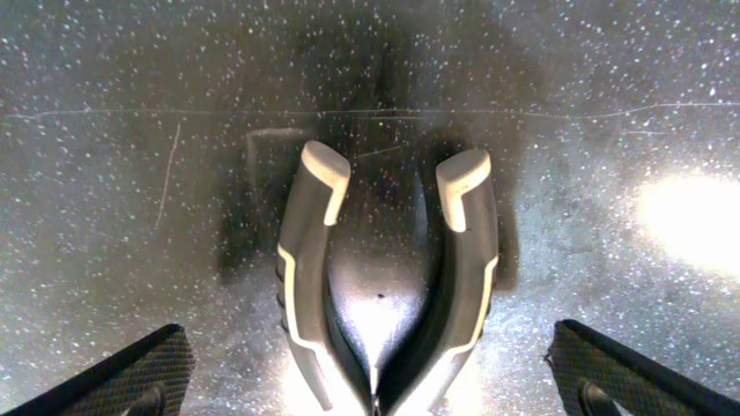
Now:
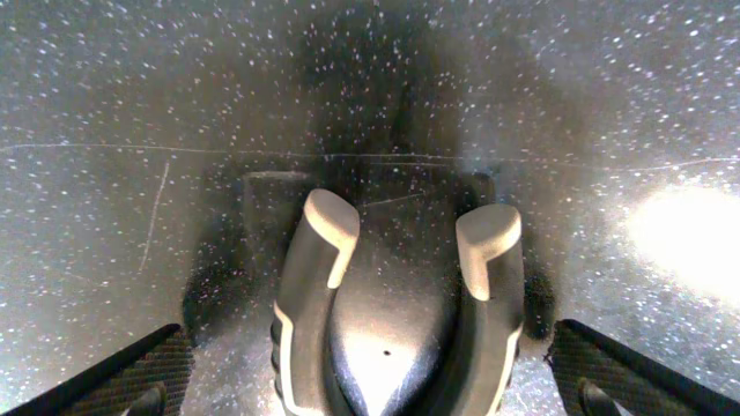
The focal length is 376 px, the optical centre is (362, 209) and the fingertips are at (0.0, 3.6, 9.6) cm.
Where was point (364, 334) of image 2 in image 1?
[359, 278]
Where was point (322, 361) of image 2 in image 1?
[322, 296]
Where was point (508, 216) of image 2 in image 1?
[478, 156]
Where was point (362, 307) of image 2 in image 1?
[356, 253]
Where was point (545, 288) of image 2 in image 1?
[520, 229]
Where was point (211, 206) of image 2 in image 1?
[218, 163]
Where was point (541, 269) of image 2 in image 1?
[515, 212]
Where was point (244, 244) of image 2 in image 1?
[249, 197]
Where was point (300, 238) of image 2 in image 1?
[298, 183]
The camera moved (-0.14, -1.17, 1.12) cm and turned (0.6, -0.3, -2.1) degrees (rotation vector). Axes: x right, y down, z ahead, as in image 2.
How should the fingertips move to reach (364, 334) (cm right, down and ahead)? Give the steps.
Same point in image 1: (359, 278)
Lens distortion: small
Without the rotation = (359, 278) rotated by (-0.6, 0.3, 2.1) degrees = (358, 282)
Shift in y = 282 - 334 = -52 px
Pixels from centre = 282 - 209 = 73 px
Depth = (focal length * move down - pixels from centre * move ahead) / shift = (376 * (-1.17) - 73 * 1.12) / (-52) = (-439.92 - 81.76) / (-52) = -521.68 / (-52) = 10.0 cm
Right of the camera = (x - centre x) * depth / focal length = (364 - 362) * 10.0 / 376 = 0.1 cm
Down from the camera = (y - centre y) * depth / focal length = (334 - 209) * 10.0 / 376 = 3.3 cm
From the fingertips = (right, down, depth) - fingertips = (0.1, 3.3, 10.0) - (0.0, 3.6, 9.6) = (0.1, -0.3, 0.4) cm
Between the fingers? yes
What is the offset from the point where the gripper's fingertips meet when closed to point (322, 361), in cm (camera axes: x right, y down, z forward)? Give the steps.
Same point in image 1: (322, 296)
Lens distortion: small
Without the rotation = (322, 296) rotated by (-0.6, 0.3, 2.1) degrees = (321, 299)
Shift in y = 299 - 361 = -62 px
Pixels from centre = 299 - 209 = 90 px
Depth = (focal length * move down - pixels from centre * move ahead) / shift = (376 * (-1.17) - 90 * 1.12) / (-62) = (-439.92 - 100.8) / (-62) = -540.72 / (-62) = 8.7 cm
Right of the camera = (x - centre x) * depth / focal length = (322 - 362) * 8.7 / 376 = -0.9 cm
Down from the camera = (y - centre y) * depth / focal length = (361 - 209) * 8.7 / 376 = 3.5 cm
From the fingertips = (right, down, depth) - fingertips = (-0.9, 3.5, 8.7) - (0.0, 3.6, 9.6) = (-0.9, -0.1, -0.9) cm
Between the fingers? yes
